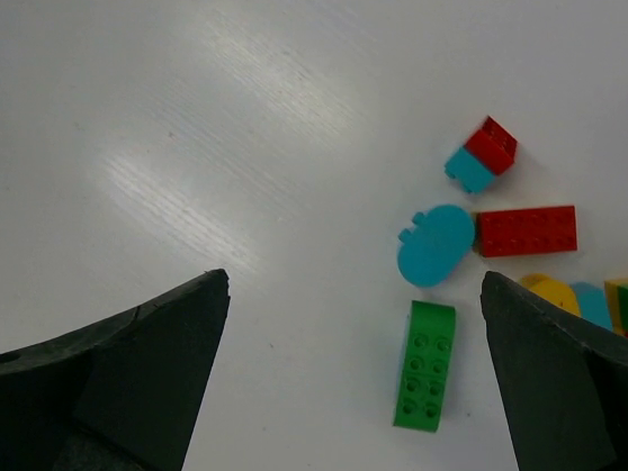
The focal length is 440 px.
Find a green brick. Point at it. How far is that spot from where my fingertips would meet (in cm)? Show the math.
Where the fingertips would meet: at (352, 280), depth ≈ 14.9 cm
Green brick: at (431, 332), depth ≈ 30.5 cm
Forward = object depth - fingertip depth = 30.5 - 14.9 = 15.6 cm
Right of the fingertips ≈ 4.9 cm
Down from the fingertips ≈ 5.5 cm
Straight-line distance = √(forward² + right² + down²) = √(15.6² + 4.9² + 5.5²) = 17.3 cm
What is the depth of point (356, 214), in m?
0.341
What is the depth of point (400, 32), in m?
0.332
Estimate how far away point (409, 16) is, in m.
0.332
